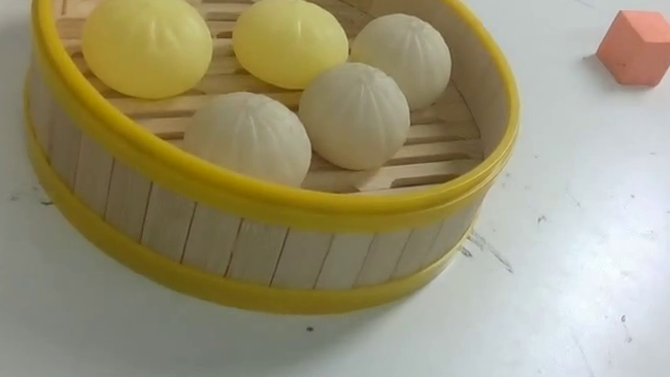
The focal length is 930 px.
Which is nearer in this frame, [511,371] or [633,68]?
[511,371]

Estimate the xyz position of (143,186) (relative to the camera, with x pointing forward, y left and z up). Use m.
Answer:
(0.363, 0.073, 0.000)

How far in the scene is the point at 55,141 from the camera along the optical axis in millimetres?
390

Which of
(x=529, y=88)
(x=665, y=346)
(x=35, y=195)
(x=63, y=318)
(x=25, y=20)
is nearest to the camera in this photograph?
(x=63, y=318)

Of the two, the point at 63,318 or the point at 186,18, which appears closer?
the point at 63,318

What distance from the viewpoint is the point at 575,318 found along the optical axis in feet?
1.449

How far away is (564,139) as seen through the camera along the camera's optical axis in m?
0.550

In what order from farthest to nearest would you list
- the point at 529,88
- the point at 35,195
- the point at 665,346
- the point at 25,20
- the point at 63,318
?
the point at 529,88 > the point at 25,20 > the point at 665,346 > the point at 35,195 > the point at 63,318

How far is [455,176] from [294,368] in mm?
127

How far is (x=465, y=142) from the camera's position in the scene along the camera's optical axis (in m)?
0.464

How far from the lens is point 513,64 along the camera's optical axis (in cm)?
59.5

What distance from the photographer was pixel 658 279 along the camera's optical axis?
48.2 centimetres

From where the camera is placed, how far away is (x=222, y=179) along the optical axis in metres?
0.349

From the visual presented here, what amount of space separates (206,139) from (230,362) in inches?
3.51

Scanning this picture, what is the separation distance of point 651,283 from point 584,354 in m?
0.076

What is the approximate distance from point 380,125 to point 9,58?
18.3 centimetres

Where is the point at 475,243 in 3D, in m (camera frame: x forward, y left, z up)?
(0.461, -0.070, -0.028)

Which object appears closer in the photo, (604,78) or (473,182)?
(473,182)

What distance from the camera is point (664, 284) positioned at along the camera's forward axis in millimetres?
481

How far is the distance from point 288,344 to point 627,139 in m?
0.290

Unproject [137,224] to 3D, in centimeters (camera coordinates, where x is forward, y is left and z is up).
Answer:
(37.7, 7.8, -1.4)

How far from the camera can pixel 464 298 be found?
43.1 cm

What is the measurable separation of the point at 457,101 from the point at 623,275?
126 millimetres
